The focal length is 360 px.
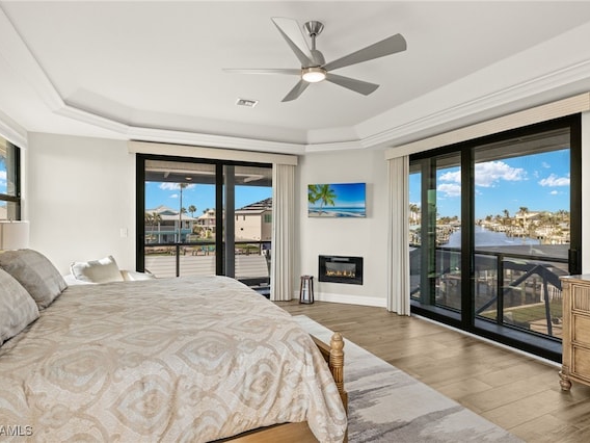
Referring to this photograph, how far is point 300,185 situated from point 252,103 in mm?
2017

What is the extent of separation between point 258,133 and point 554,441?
4773 millimetres

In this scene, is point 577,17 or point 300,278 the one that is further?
point 300,278

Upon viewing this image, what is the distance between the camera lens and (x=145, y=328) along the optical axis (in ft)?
5.94

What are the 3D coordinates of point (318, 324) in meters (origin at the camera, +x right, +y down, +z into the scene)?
(0.30, 1.32, 4.54)

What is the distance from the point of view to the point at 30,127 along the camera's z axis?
4.24 meters

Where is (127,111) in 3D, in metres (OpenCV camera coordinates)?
(-2.14, -1.40, 4.53)

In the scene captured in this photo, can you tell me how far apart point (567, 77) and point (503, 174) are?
1209mm

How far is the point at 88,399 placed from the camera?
140 cm

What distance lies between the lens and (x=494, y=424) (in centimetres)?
234

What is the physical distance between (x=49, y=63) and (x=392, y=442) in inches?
157

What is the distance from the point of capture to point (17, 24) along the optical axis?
2.54m

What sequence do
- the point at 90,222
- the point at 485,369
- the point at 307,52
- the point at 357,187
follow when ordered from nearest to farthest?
the point at 307,52, the point at 485,369, the point at 90,222, the point at 357,187

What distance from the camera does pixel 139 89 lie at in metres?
3.89

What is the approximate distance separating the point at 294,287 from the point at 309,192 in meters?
1.62

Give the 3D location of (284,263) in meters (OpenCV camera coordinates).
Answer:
(-0.18, 0.70, 5.88)

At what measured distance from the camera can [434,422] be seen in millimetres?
2357

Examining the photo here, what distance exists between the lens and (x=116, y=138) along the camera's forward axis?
4.85 m

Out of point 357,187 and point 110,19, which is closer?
point 110,19

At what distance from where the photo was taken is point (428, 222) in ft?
16.2

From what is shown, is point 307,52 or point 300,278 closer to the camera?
point 307,52

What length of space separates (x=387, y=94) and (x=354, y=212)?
2.09 metres

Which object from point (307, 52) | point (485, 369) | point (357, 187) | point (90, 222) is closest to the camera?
point (307, 52)
